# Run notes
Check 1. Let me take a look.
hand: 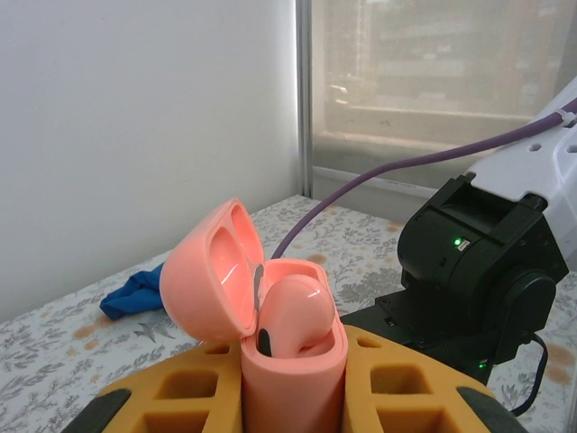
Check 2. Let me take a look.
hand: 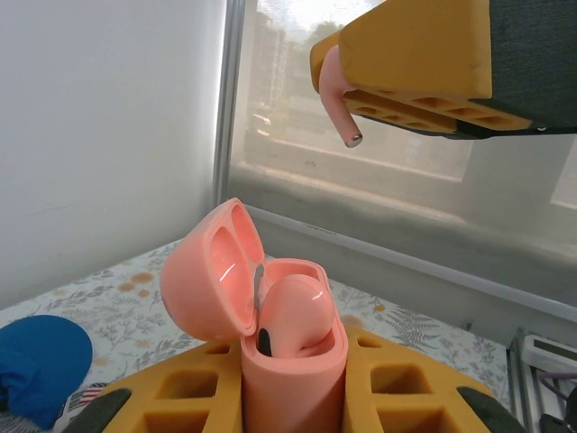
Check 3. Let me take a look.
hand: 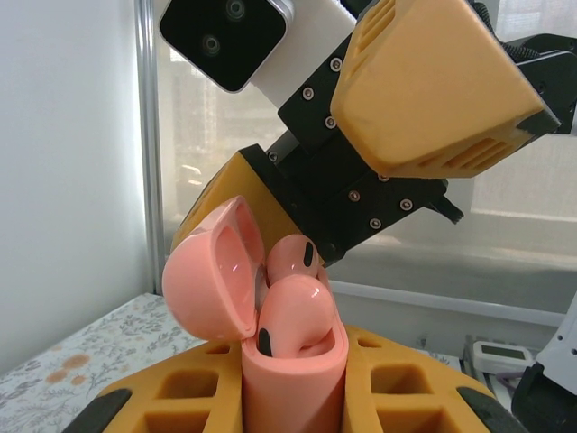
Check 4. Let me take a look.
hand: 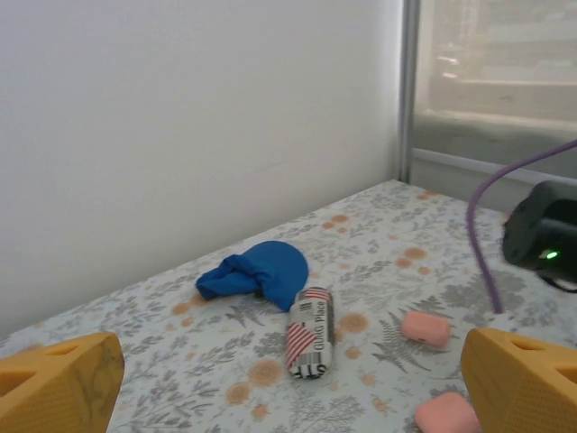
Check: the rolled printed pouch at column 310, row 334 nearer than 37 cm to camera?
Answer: no
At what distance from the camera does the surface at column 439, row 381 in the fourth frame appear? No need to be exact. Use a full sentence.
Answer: The surface at column 439, row 381 in the fourth frame appears at a camera distance of 41 cm.
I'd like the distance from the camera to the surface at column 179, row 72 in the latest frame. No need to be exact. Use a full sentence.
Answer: The range from the camera to the surface at column 179, row 72 in the latest frame is 62 cm.
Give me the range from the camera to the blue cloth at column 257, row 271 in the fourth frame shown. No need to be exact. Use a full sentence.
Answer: In camera coordinates, the blue cloth at column 257, row 271 in the fourth frame shown has a depth of 57 cm.
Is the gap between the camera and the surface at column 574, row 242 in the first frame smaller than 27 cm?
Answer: yes
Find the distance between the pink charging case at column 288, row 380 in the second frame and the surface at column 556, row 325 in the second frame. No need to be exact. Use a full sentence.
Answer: The real-world distance between the pink charging case at column 288, row 380 in the second frame and the surface at column 556, row 325 in the second frame is approximately 84 cm.
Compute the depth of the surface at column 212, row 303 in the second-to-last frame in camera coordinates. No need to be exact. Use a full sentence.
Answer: As far as I can tell, the surface at column 212, row 303 in the second-to-last frame is 6 cm from the camera.
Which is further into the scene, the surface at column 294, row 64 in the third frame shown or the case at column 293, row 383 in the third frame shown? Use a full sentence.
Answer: Seen from the camera, of the surface at column 294, row 64 in the third frame shown and the case at column 293, row 383 in the third frame shown the further one is the surface at column 294, row 64 in the third frame shown.
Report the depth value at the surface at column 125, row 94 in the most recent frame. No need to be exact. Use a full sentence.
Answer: Relative to the camera, the surface at column 125, row 94 in the most recent frame sits at a depth of 59 cm.
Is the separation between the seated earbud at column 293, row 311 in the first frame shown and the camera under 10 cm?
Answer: yes
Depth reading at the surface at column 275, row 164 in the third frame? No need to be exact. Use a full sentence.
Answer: Looking through the camera, the surface at column 275, row 164 in the third frame is about 17 cm away.
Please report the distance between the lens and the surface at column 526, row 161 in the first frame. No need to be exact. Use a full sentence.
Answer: The surface at column 526, row 161 in the first frame is at a depth of 21 cm.
